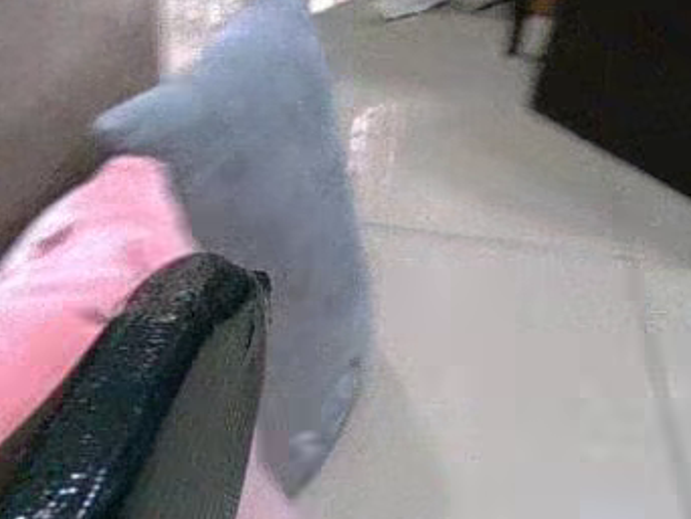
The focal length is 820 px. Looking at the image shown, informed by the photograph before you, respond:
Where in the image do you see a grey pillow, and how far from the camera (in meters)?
[273, 178], 0.548 meters

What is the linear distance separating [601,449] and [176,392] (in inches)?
29.83

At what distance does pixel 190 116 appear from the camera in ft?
1.637

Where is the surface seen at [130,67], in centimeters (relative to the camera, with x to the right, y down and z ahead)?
(-15.0, -13.6, 60.2)

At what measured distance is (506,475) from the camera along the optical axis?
0.735 m

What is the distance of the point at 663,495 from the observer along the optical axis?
73.2cm

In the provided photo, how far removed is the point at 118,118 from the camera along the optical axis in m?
0.475

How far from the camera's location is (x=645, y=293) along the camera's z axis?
906 millimetres

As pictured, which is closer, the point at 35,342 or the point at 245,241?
the point at 35,342

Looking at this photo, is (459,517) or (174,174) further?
(459,517)

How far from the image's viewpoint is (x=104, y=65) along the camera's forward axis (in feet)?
1.871

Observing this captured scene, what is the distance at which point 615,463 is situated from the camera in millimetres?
754

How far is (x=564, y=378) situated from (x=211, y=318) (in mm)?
784

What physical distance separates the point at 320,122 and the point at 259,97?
6.9 cm

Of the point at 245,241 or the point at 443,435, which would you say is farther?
the point at 443,435

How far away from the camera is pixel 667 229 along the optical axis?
99.5 centimetres

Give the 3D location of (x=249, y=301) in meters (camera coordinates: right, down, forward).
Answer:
(-0.010, 0.005, 0.094)

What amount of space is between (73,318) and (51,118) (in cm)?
16.2
